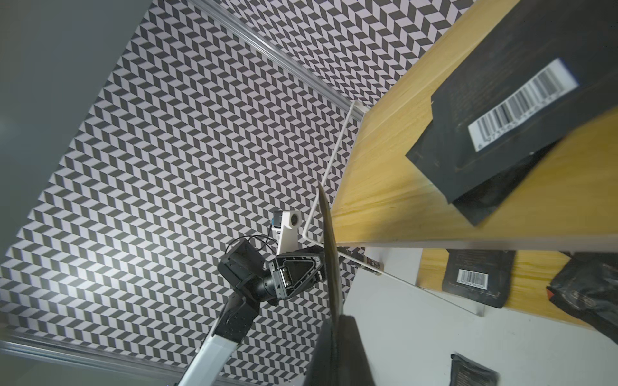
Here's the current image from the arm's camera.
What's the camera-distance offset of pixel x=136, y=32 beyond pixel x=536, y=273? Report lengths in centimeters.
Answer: approx. 39.9 cm
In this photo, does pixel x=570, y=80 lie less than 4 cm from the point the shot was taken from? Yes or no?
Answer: no
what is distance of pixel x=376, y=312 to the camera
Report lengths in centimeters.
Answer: approx. 59.6 cm
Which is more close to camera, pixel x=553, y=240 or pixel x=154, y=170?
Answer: pixel x=553, y=240
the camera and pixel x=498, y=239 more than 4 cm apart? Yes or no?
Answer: yes
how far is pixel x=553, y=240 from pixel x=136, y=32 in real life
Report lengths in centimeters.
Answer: approx. 91.3 cm
